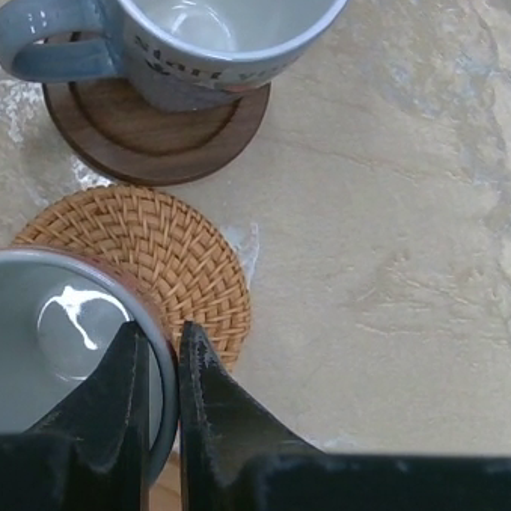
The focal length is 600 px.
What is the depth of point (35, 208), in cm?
22.8
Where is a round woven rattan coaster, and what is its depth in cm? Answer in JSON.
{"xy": [137, 228], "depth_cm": 22.7}
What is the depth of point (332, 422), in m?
0.239
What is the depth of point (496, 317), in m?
0.250
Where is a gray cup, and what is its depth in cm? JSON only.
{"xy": [6, 329], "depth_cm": 16.8}
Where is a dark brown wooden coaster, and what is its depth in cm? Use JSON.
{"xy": [137, 142], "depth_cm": 22.7}
